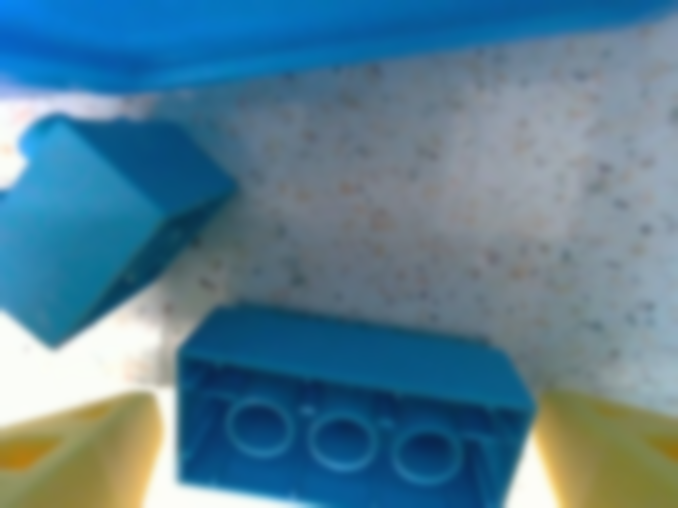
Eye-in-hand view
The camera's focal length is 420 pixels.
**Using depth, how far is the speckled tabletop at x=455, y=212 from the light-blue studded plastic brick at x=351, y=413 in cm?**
approx 4.5 centimeters

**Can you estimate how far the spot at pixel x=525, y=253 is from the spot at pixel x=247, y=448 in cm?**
About 6.8 centimeters.

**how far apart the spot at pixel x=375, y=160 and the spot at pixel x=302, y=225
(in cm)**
approx 2.0 centimeters

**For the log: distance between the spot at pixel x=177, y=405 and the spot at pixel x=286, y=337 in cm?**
About 2.3 centimeters.

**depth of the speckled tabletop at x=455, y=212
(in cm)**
The depth is 8.5 centimeters.

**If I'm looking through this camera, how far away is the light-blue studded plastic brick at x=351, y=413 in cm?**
I'd say 7.5 centimeters.

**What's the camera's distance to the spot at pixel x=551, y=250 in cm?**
Around 8.6 centimeters.

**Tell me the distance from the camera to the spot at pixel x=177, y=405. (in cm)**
Its depth is about 7.6 centimeters.

